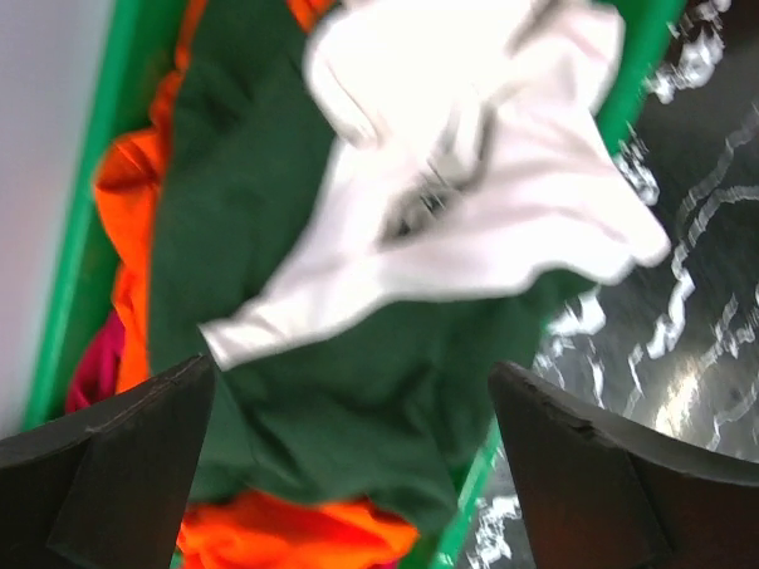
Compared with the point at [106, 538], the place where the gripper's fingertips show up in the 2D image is higher.
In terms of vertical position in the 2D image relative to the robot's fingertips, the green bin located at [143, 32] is further up.
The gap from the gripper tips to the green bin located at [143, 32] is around 0.205 metres.
